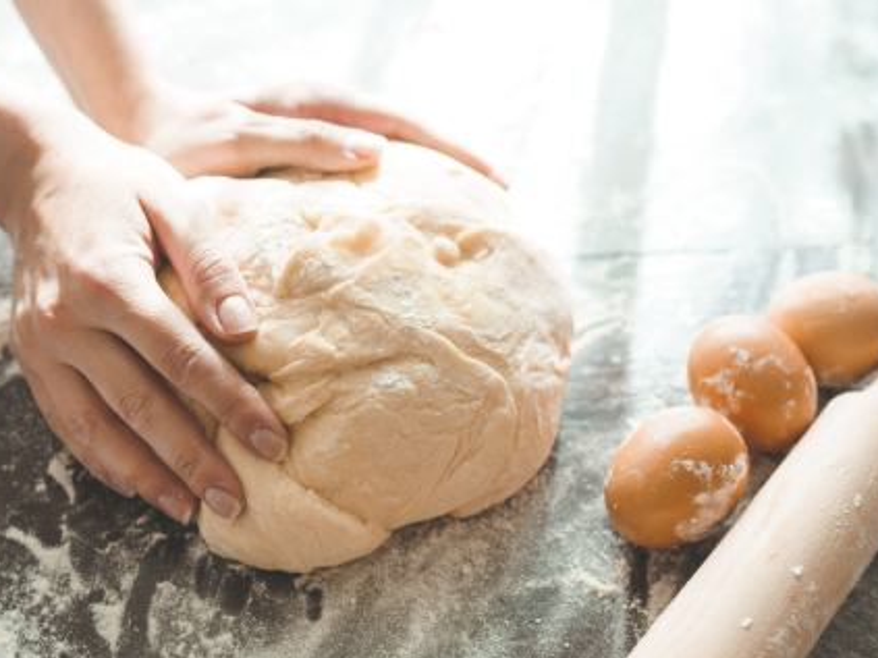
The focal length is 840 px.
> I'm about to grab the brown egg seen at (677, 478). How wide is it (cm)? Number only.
4.6
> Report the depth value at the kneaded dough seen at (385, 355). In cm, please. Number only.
30.1
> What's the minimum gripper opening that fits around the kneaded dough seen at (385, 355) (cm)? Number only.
15.6
